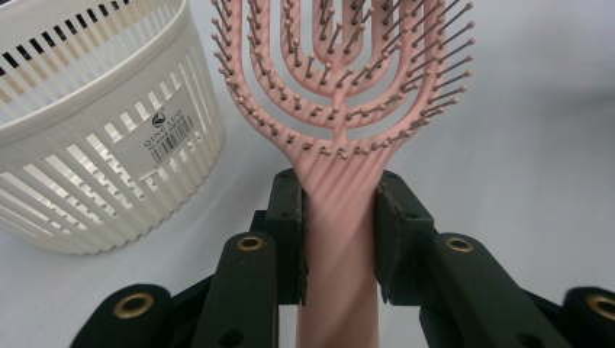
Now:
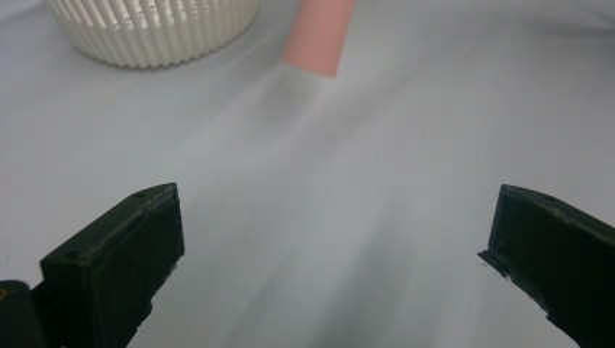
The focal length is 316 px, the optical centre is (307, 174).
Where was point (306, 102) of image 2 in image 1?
hidden
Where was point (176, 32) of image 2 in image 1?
[122, 220]
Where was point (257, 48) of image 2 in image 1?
[225, 191]
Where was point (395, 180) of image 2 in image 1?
out of view
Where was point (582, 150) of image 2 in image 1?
out of view
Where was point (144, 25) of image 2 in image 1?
[82, 226]
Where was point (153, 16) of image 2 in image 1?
[89, 218]
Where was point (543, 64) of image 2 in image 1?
[557, 158]
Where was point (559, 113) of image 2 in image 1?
[589, 237]
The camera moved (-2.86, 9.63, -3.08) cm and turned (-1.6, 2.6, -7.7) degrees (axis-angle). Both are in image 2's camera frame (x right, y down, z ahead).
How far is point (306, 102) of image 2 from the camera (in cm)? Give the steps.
In image 1: hidden, so can't triangulate
Depth ~ 21.4 cm
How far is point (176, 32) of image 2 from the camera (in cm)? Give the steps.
In image 1: (122, 220)
Lens distortion: small
With the camera's turn undone = (122, 220) rotated by (1.6, -2.6, 7.7) degrees = (99, 185)
Parallax in y = 185 - 32 = 153 px
Pixels from centre = 185 - 174 = 11 px
Depth = (focal length * move down - pixels from centre * move ahead) / parallax = (316 * 9.63 - 11 * (-3.08)) / 153 = (3043.08 - (-33.88)) / 153 = 3076.96 / 153 = 20.1 cm
